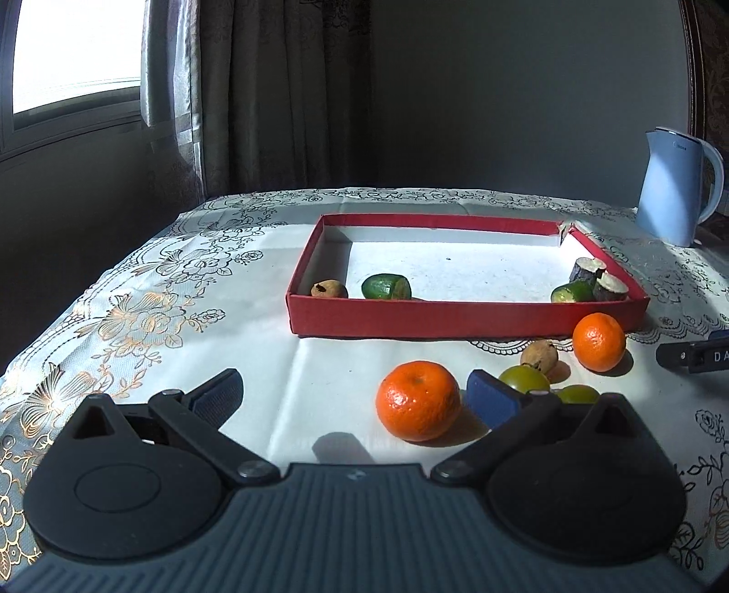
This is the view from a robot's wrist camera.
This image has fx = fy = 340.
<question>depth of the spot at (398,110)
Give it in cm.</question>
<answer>123.2 cm.</answer>
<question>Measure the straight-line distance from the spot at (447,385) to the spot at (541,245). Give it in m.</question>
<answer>0.312 m.</answer>
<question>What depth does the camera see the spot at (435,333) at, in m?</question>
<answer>0.238 m.</answer>
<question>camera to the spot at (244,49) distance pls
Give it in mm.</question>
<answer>593 mm.</answer>
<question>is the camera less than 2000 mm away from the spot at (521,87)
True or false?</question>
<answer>True.</answer>
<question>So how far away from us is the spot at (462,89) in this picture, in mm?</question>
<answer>1131 mm.</answer>
